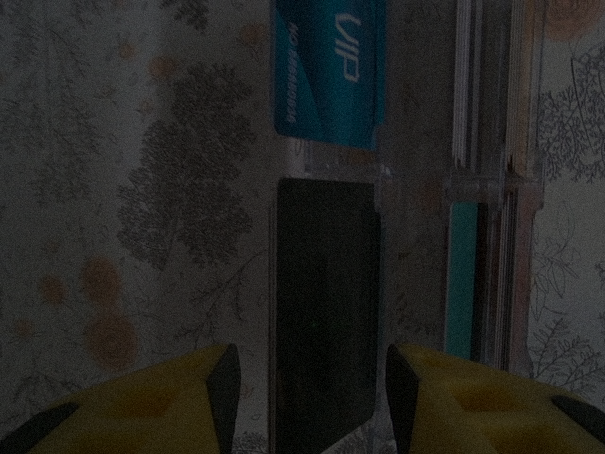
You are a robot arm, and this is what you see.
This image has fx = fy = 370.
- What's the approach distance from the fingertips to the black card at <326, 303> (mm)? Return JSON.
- {"estimate_mm": 20}
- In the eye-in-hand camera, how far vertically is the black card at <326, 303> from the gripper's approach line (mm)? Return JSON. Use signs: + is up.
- {"up_mm": 3}
